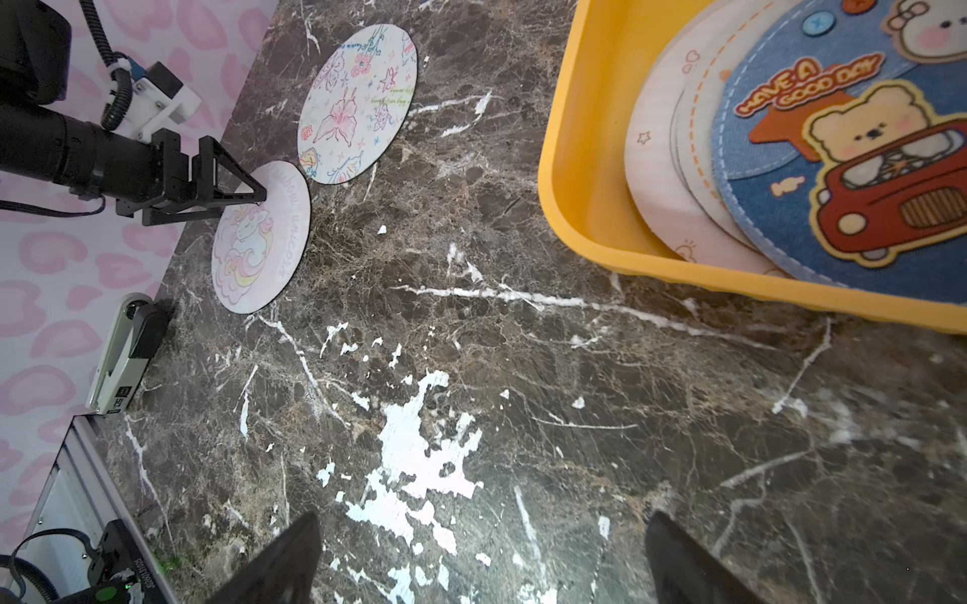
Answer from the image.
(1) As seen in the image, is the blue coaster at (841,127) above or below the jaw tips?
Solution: In the image, the blue coaster at (841,127) is above the jaw tips.
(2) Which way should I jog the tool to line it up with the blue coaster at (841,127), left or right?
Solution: The blue coaster at (841,127)? right.
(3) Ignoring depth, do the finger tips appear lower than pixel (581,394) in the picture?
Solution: Yes.
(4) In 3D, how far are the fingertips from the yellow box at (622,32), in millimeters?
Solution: Distance is 290 millimeters.
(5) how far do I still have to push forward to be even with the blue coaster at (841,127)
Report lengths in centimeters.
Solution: It's 13.2 centimeters.
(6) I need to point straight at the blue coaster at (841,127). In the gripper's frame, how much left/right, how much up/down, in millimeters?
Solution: You'd move 180 millimeters to the right and 85 millimeters up.
